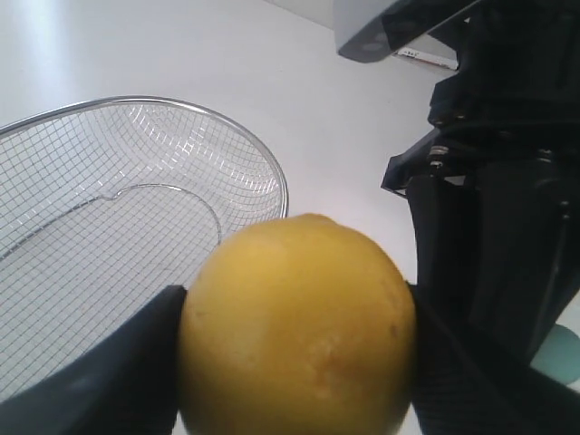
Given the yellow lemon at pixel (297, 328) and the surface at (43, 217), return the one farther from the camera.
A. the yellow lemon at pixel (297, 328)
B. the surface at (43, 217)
B
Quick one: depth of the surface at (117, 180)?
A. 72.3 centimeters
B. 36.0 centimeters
B
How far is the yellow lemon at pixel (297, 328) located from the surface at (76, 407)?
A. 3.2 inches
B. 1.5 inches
B
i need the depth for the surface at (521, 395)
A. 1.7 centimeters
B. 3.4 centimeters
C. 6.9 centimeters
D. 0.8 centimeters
C
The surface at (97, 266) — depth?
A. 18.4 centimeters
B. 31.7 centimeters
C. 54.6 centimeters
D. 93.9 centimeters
B
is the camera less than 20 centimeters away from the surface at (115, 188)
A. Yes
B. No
B
